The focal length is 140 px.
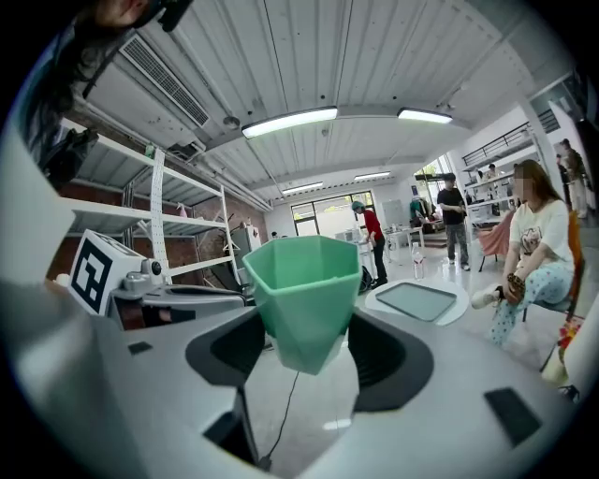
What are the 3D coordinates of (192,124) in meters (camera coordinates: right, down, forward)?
(-1.314, -1.352, 1.146)

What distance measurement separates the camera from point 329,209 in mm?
4939

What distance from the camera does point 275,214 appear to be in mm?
5033

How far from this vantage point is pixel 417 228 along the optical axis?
2792 millimetres

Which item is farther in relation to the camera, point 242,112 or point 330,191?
point 330,191

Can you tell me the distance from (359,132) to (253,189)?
2.985 meters

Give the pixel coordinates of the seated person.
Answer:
(530, 248)

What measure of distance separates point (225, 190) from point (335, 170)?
2.819 meters

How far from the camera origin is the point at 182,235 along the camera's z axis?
1574 mm

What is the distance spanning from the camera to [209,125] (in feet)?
4.844

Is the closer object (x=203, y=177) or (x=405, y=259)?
(x=203, y=177)

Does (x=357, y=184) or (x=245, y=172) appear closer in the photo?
(x=245, y=172)

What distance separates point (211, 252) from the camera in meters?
2.164

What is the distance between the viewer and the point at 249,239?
97.99 inches

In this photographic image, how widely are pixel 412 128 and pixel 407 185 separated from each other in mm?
3300

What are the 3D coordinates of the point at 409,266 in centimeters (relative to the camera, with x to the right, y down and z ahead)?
(235.0, 61.2, 267.0)

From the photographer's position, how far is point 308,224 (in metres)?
4.959

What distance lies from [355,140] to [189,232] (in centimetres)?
344.0
